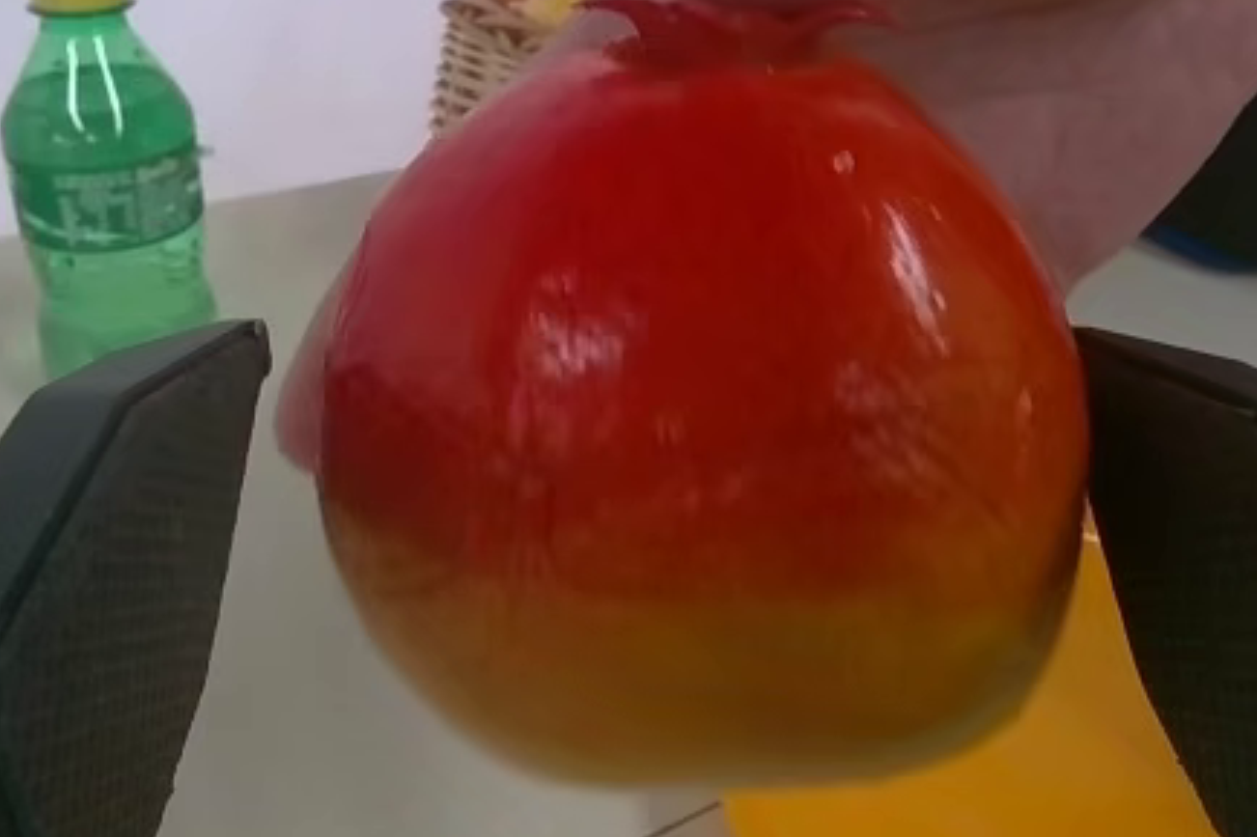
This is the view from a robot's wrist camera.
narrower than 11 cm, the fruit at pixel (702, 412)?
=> Yes.
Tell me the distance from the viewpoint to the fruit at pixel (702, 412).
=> 7.8 cm.
